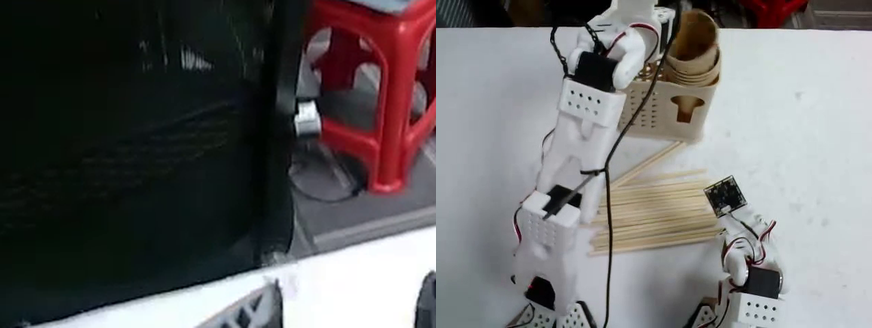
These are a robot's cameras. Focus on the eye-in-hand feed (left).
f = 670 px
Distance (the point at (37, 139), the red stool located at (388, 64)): 78.7 centimeters
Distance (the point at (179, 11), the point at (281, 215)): 31.3 centimeters
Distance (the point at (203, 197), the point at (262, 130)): 9.9 centimeters
